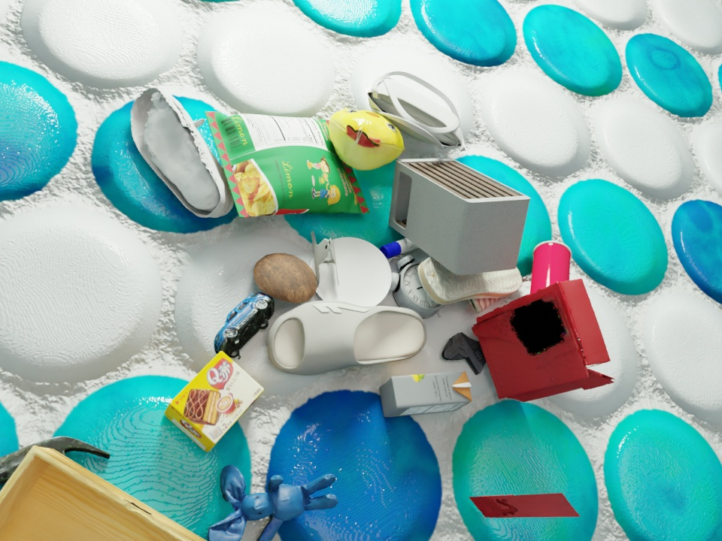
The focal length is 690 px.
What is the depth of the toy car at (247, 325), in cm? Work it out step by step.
Edges: (270, 297), (216, 353)
Physical span ≈ 11.4 cm
Apparent span = √((270 − 216)² + (353 − 297)²) = 78 px
Depth = focal length × physical span / apparent span = 690 × 11.4 / 78 = 100.8 cm
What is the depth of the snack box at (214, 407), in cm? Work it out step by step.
Edges: (242, 368), (184, 433)
Physical span ≈ 12.0 cm
Apparent span = √((242 − 184)² + (433 − 368)²) = 87 px
Depth = focal length × physical span / apparent span = 690 × 12.0 / 87 = 95.2 cm
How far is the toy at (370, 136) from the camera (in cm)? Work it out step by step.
Edges: (329, 138), (403, 139)
Physical span ≈ 12.7 cm
Apparent span = √((403 − 329)² + (139 − 138)²) = 74 px
Depth = focal length × physical span / apparent span = 690 × 12.7 / 74 = 118.4 cm
